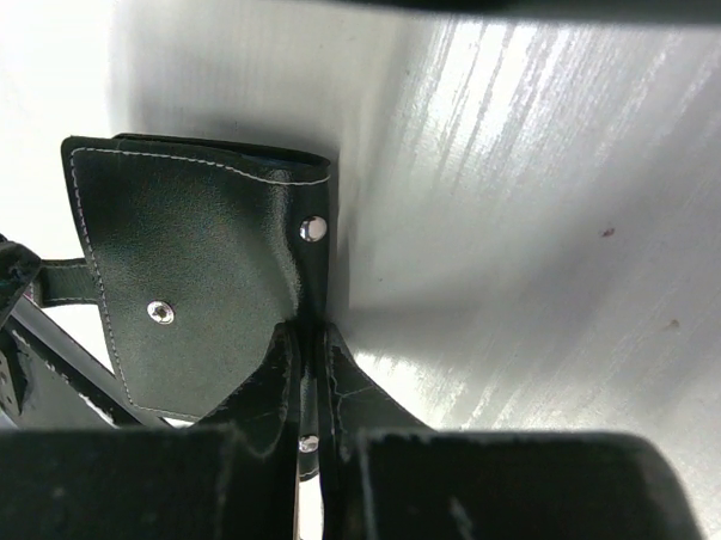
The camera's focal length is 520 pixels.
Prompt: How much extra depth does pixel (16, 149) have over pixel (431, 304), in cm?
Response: By about 7.8 cm.

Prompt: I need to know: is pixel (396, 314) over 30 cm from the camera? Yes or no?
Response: No

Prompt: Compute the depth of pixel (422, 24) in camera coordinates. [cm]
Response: That's 9.8 cm.

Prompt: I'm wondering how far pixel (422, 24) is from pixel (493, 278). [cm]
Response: Roughly 5.3 cm in a straight line.

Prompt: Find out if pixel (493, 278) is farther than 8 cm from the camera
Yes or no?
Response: Yes

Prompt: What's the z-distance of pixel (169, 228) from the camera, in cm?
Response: It's about 13.4 cm away.

